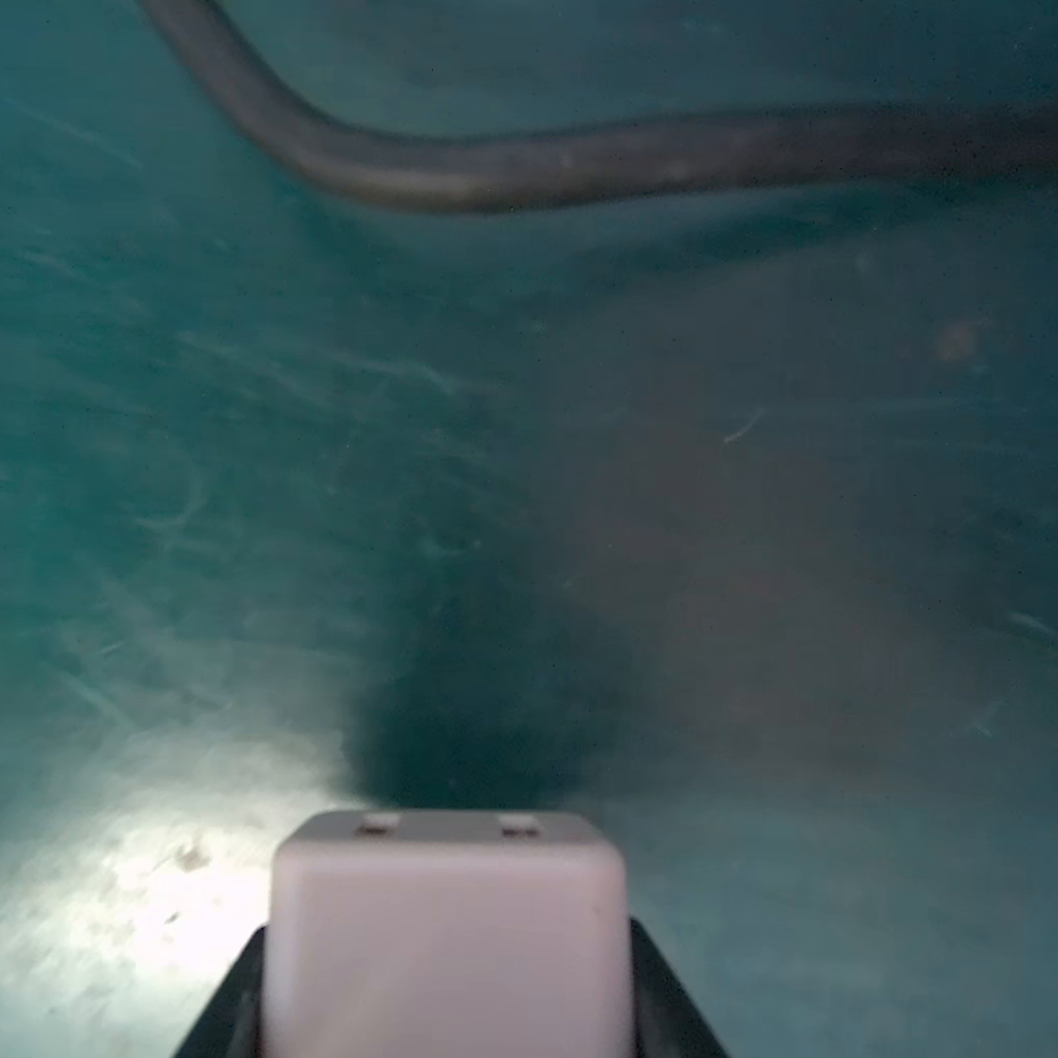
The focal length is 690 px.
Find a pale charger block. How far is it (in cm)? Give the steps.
Location: (381, 990)
Edges: (261, 1024), (632, 1024)
Apparent span = 632 - 261 = 371 px
Physical span ≈ 3.8 cm
Depth = focal length × physical span / apparent span = 690 × 3.8 / 371 = 7.1 cm
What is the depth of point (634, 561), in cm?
10.7
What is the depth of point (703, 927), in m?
0.118
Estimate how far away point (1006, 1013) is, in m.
0.118
